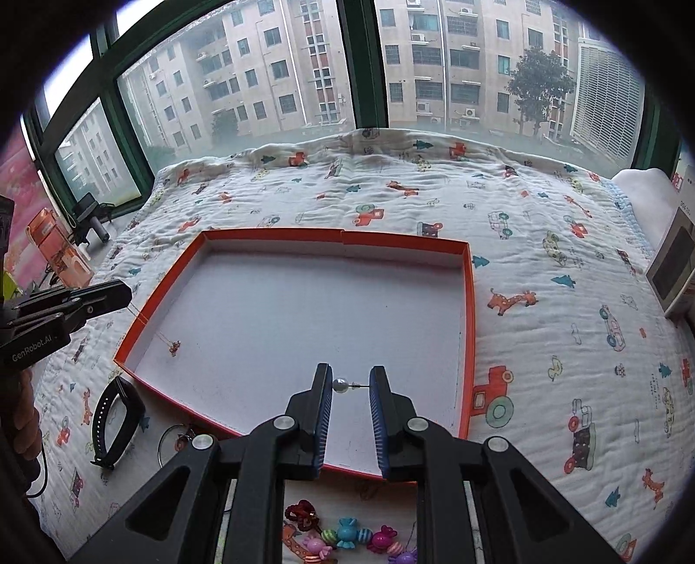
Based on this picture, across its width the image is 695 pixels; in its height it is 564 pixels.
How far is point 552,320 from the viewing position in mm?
183

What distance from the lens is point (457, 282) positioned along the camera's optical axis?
0.726 ft

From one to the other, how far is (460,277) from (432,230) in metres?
0.074

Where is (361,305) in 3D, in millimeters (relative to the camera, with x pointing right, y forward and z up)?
(10, 221, -4)

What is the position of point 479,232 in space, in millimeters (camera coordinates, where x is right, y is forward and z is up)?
(143, 262, 74)

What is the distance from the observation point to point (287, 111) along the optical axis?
1.309 feet

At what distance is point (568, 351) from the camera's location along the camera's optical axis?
0.531 ft

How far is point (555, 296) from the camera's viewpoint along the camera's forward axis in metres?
0.197

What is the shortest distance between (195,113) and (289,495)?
660 millimetres

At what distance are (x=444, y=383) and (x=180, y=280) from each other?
0.950 ft

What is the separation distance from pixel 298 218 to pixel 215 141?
1.195 ft

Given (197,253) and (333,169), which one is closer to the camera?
(197,253)

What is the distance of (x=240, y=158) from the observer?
1.485ft

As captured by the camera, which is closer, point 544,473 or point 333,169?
point 544,473

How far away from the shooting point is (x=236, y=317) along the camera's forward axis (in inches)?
9.08

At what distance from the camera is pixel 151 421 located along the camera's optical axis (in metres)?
0.170

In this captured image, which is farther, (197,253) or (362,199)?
(362,199)
